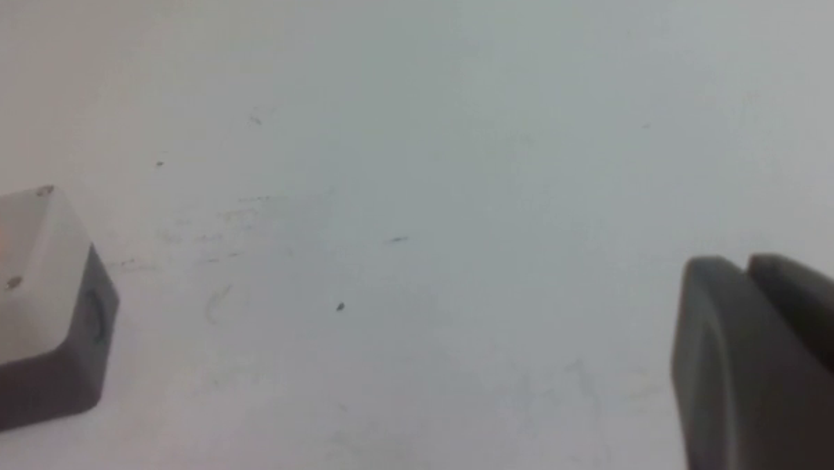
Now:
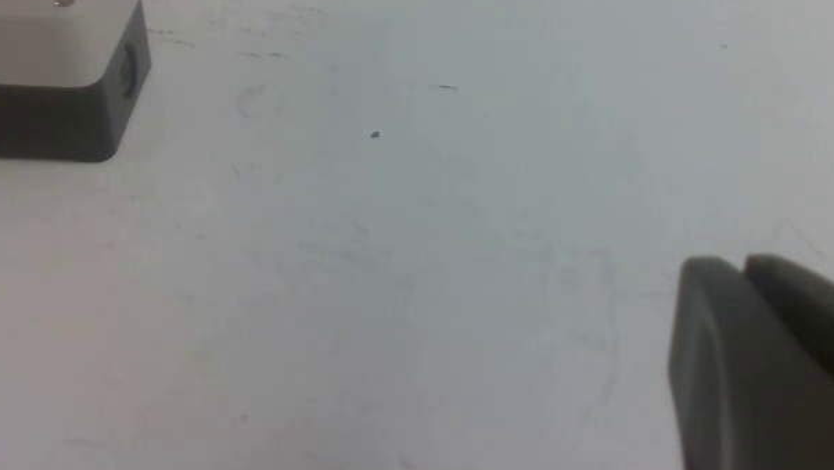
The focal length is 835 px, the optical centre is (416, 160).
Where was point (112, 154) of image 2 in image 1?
[97, 400]
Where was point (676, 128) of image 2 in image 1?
[618, 216]
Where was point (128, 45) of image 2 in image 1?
[89, 291]
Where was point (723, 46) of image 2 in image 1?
[644, 122]
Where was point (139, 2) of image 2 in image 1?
[91, 248]
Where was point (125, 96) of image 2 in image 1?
[97, 340]
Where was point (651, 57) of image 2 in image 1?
[581, 152]
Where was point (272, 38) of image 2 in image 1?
[227, 237]
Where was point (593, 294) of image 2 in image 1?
[575, 410]
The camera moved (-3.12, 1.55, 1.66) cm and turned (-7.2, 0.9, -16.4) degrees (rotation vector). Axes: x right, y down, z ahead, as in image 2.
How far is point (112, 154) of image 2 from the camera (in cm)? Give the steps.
Same point in image 1: (97, 400)
Lens distortion: small
With the camera's turn undone = (97, 400) rotated by (7.2, -0.9, 16.4) degrees = (49, 193)
Parallax in x = 49 - 112 = -63 px
Pixels from centre = 49 - 416 = -367 px
Depth = (focal length * move right - pixels from centre * move ahead) / parallax = (835 * (-3.12) - (-367) * 1.66) / (-63) = (-2605.2 - (-609.22)) / (-63) = -1995.98 / (-63) = 31.7 cm
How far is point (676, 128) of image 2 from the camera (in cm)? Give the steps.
Same point in image 1: (618, 216)
Lens distortion: small
With the camera's turn undone = (618, 216) rotated by (7.2, -0.9, 16.4) degrees = (594, 165)
Parallax in x = 594 - 676 = -82 px
Pixels from centre = 594 - 416 = 178 px
Depth = (focal length * move right - pixels from centre * move ahead) / parallax = (835 * (-3.12) - 178 * 1.66) / (-82) = (-2605.2 - 295.48) / (-82) = -2900.68 / (-82) = 35.4 cm
